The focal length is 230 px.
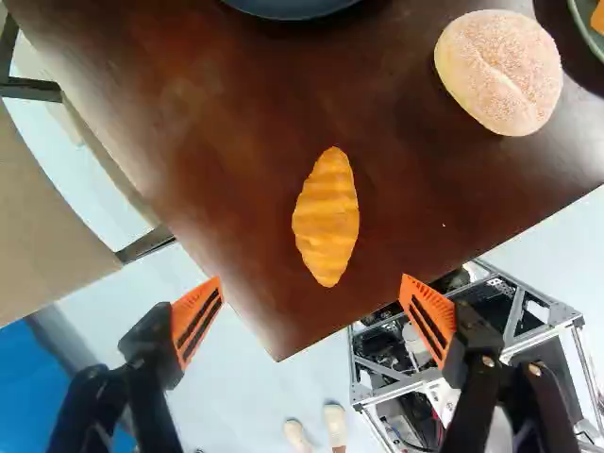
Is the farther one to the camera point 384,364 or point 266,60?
point 384,364

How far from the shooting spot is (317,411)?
1318 mm

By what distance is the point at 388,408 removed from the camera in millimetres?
648

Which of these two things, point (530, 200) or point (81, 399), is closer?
point (81, 399)

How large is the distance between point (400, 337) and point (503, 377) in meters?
0.72

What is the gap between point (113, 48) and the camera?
23.5 cm

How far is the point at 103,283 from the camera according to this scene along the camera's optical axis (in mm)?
1196

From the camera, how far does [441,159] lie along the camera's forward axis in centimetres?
23.0

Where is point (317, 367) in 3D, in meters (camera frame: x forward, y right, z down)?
(1.239, 0.036, 0.729)

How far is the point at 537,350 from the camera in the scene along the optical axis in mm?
511

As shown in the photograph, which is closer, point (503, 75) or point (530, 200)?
point (503, 75)

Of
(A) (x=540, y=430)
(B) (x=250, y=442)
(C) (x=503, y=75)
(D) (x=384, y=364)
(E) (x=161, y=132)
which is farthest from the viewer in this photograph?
(B) (x=250, y=442)

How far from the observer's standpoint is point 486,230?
0.24m

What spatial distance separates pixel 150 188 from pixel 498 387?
0.35 m

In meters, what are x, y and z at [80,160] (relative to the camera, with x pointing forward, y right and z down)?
(1.026, -1.080, -0.351)

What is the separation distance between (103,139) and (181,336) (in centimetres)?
28.1

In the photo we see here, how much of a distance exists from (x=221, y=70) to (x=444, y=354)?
30.9 cm

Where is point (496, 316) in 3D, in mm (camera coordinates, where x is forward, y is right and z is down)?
(632, 530, 231)

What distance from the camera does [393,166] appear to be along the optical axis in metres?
0.24

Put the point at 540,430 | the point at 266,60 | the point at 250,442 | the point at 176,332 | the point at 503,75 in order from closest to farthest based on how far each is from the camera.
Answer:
the point at 540,430 < the point at 176,332 < the point at 503,75 < the point at 266,60 < the point at 250,442

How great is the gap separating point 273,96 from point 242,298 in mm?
238

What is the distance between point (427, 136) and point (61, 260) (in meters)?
0.60

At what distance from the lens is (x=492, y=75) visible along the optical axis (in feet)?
0.54
